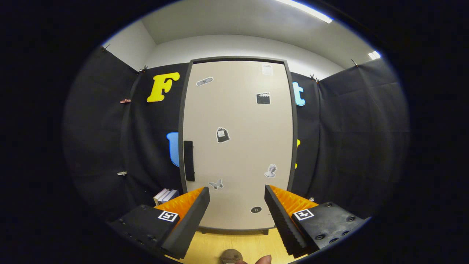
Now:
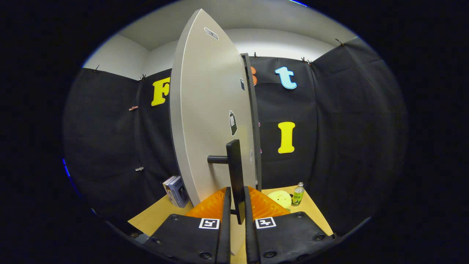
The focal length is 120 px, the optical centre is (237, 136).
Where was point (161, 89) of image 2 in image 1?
[161, 85]
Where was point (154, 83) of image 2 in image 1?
[154, 77]
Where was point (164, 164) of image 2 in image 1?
[151, 172]
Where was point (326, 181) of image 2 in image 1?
[323, 197]
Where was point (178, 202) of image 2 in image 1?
hidden
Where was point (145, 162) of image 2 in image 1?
[129, 167]
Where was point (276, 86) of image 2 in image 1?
hidden
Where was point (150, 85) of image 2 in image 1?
[150, 78]
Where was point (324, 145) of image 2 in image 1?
[323, 162]
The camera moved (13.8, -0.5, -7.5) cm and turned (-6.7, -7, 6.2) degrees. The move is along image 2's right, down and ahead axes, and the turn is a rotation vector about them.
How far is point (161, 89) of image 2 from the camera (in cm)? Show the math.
Match in image 1: (161, 85)
Lens distortion: too large to triangulate
Estimated depth: about 89.7 cm
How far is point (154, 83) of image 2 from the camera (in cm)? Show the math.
Match in image 1: (154, 77)
Lens distortion: too large to triangulate
Estimated depth: about 89.2 cm
